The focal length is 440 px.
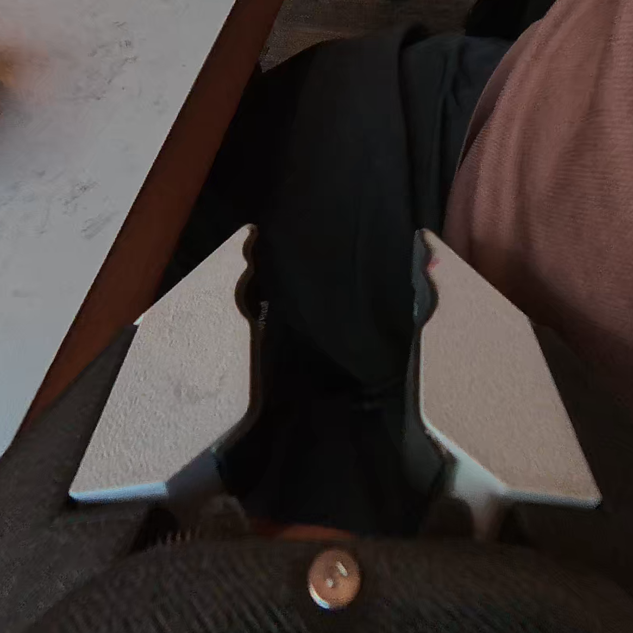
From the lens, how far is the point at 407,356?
0.219 meters

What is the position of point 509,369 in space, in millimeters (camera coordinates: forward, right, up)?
(81, 36, -9)

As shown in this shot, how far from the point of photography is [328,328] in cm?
23.1

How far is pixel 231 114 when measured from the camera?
0.184m

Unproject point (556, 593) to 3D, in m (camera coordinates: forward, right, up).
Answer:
(0.051, 0.027, -0.030)

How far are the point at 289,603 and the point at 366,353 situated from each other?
18.1 cm

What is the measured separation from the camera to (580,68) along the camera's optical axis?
0.436ft

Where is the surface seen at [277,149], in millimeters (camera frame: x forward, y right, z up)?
(244, -21, 98)

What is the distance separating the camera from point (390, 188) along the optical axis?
0.229 m

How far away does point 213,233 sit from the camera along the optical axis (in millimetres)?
232

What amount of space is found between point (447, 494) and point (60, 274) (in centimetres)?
12.0

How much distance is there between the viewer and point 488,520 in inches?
2.65

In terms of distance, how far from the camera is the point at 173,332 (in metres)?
0.092

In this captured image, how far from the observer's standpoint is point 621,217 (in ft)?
0.359
